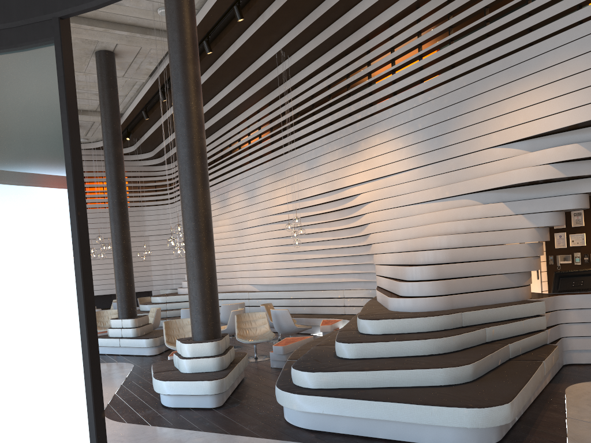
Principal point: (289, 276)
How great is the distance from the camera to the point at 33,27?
163cm

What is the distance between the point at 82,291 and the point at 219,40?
948 centimetres

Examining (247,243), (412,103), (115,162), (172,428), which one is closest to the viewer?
(172,428)

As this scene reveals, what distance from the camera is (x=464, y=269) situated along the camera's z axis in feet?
20.2

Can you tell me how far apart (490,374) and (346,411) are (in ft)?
5.06

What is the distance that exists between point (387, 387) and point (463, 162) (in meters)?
3.72

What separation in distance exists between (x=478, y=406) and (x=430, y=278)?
2346 mm

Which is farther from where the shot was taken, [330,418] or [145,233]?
[145,233]

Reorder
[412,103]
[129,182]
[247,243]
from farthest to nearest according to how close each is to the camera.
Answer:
[129,182], [247,243], [412,103]

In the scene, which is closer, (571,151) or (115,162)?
(571,151)

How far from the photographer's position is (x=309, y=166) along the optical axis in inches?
403

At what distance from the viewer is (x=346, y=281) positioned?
10700mm

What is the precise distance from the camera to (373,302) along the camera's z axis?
750cm

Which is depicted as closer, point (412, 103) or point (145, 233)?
point (412, 103)

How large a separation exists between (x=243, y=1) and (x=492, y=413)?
7.80 meters

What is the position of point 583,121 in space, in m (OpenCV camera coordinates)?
(3.19, -1.69, 5.53)

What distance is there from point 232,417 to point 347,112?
19.5 ft

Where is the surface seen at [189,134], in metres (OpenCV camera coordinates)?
(-1.23, -1.74, 6.24)

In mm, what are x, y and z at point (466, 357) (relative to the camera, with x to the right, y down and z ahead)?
(1729, 790, 4969)

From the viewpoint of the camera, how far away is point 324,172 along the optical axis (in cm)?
981

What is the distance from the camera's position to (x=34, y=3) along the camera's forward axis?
1615 millimetres

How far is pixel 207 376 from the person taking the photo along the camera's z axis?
591cm

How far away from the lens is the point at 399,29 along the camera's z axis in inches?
310
